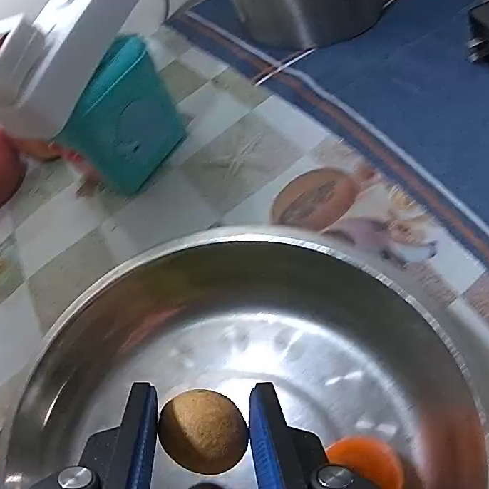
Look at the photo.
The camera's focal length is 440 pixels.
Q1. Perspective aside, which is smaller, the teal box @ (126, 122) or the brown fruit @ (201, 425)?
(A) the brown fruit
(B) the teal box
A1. A

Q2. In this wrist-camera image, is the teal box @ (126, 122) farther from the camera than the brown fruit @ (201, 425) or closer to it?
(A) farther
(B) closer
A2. A

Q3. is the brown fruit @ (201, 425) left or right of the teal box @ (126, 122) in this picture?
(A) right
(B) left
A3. A

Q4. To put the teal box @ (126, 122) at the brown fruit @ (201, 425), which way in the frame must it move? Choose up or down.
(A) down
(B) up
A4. A

